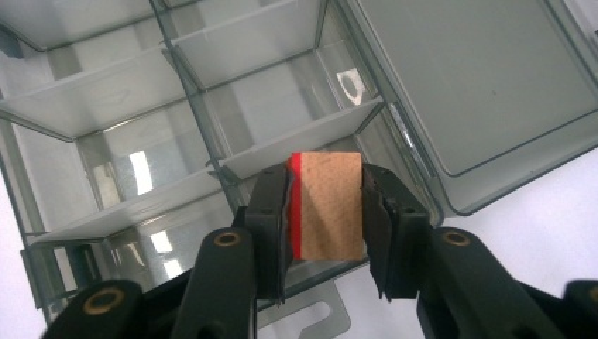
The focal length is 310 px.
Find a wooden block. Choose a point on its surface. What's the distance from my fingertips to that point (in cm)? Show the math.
Where the fingertips would meet: pixel (322, 187), depth: about 11.2 cm
Wooden block: pixel (325, 209), depth: about 8.5 cm
Forward = object depth - fingertip depth = 8.5 - 11.2 = -2.7 cm
Right of the fingertips: about -0.1 cm
Down from the fingertips: about 0.5 cm
Straight-line distance = sqrt(forward^2 + right^2 + down^2) = sqrt((-2.7)^2 + (-0.1)^2 + 0.5^2) = 2.7 cm
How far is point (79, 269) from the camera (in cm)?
12.0
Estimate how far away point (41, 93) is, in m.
0.106
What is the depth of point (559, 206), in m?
0.153
